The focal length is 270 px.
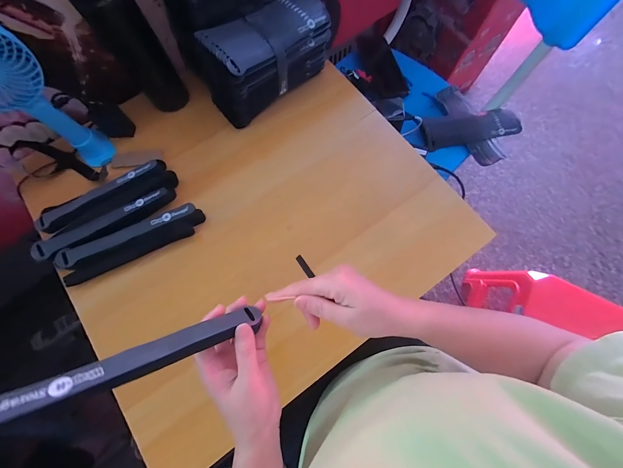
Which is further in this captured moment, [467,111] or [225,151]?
[467,111]

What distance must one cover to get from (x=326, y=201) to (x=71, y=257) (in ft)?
1.319

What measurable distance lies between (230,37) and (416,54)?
0.947 metres

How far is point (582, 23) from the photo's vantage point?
1.539ft

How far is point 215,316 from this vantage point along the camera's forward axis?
0.272m

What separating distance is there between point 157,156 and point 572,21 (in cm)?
78.8

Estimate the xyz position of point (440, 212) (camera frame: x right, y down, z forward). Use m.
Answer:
(0.213, -0.035, 0.443)

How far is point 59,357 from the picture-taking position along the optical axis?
87.9 centimetres

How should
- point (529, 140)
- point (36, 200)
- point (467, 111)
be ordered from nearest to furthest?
point (36, 200) < point (467, 111) < point (529, 140)

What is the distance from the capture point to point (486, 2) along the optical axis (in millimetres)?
811

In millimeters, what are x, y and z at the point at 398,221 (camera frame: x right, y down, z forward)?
(147, -21, 456)

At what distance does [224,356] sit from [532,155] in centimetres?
144.1

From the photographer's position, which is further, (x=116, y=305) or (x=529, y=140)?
(x=529, y=140)

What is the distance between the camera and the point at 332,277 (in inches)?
10.54

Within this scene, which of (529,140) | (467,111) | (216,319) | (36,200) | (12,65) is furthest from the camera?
(529,140)

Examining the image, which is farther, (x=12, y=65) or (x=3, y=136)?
(x=3, y=136)

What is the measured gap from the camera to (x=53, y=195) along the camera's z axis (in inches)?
18.35

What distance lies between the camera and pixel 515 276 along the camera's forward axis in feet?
2.450

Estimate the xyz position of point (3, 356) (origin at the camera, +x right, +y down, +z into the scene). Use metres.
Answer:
(-0.821, 0.327, 0.718)

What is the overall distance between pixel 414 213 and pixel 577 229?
3.683ft

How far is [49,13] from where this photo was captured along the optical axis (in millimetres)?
400

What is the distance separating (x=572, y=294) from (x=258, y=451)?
84.6 centimetres

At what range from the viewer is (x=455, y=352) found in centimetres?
31.2
